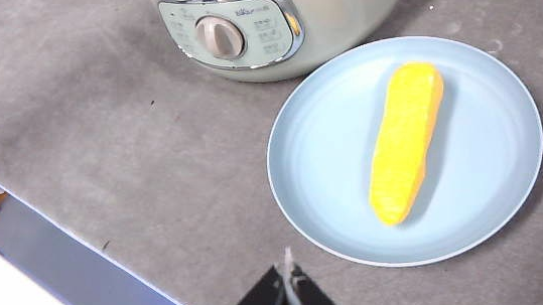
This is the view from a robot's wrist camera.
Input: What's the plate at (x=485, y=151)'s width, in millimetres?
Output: 199 mm
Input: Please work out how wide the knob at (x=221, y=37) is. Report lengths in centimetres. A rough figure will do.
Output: 4 cm
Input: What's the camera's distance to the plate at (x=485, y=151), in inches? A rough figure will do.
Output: 13 in
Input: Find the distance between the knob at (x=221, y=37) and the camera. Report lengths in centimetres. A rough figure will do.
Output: 36 cm
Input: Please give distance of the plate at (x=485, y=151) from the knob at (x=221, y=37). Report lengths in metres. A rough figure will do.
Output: 0.22 m
